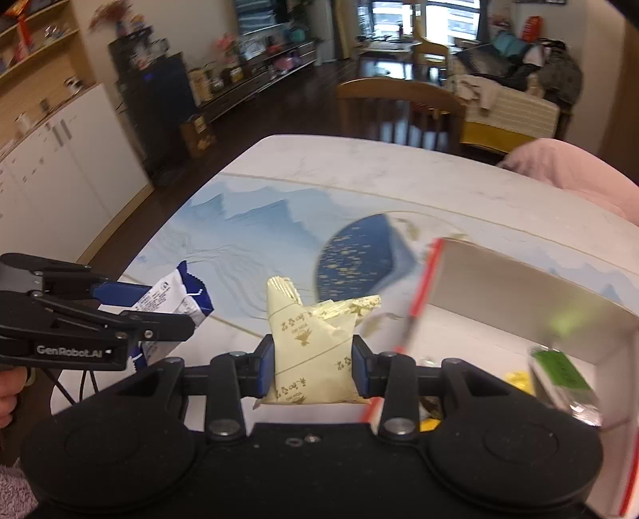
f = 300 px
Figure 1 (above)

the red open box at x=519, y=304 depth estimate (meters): 0.261
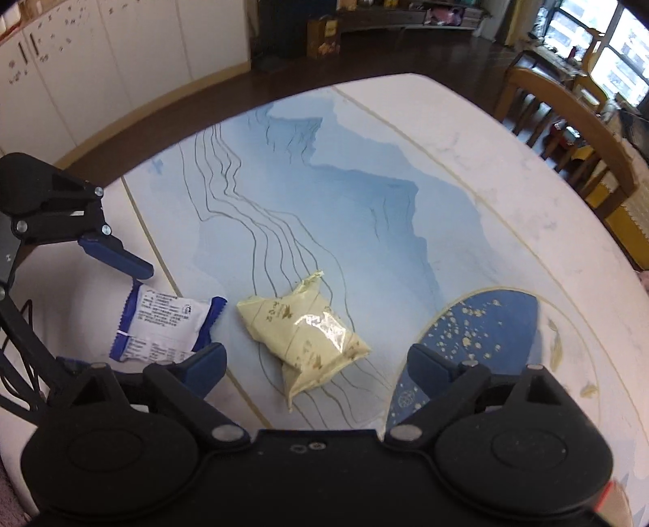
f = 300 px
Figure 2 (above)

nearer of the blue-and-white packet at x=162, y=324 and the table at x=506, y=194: blue-and-white packet
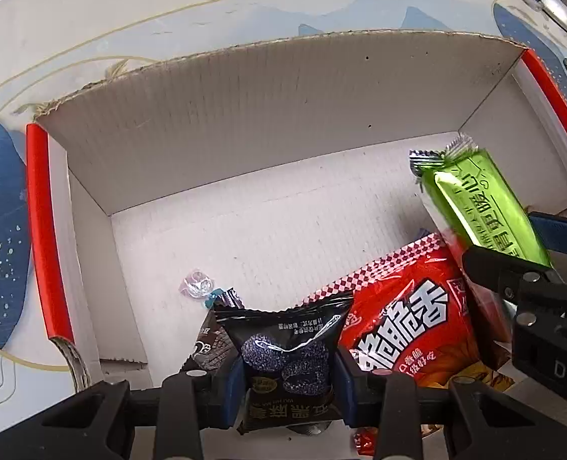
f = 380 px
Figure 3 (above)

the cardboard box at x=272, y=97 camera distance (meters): 0.183
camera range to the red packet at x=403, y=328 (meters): 0.180
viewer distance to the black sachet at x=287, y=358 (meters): 0.134
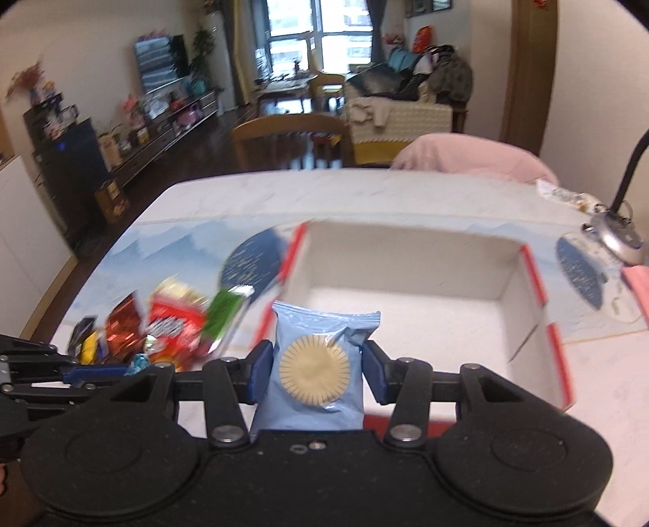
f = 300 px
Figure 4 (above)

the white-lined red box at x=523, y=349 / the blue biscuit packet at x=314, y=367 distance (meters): 0.277
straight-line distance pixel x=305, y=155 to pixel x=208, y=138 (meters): 1.473
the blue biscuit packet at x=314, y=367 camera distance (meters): 0.124
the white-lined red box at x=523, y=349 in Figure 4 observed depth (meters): 0.273
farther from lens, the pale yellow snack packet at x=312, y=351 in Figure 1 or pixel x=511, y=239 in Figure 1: pixel x=511, y=239 in Figure 1
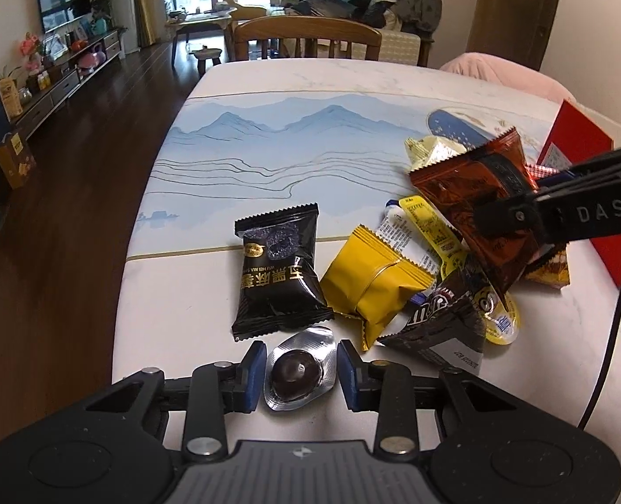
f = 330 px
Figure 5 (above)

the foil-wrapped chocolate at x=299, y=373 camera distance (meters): 0.142
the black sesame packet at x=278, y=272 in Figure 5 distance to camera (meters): 0.181
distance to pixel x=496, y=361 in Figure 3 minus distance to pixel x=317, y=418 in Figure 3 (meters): 0.030
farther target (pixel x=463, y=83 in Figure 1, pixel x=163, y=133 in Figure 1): pixel x=163, y=133 in Figure 1
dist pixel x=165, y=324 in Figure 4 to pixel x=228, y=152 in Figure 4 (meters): 2.902
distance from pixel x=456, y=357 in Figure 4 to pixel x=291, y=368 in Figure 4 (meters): 0.272
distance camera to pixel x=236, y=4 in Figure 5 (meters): 3.310
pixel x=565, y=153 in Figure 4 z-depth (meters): 0.770
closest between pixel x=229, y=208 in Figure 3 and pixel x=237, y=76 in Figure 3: pixel x=237, y=76 in Figure 3
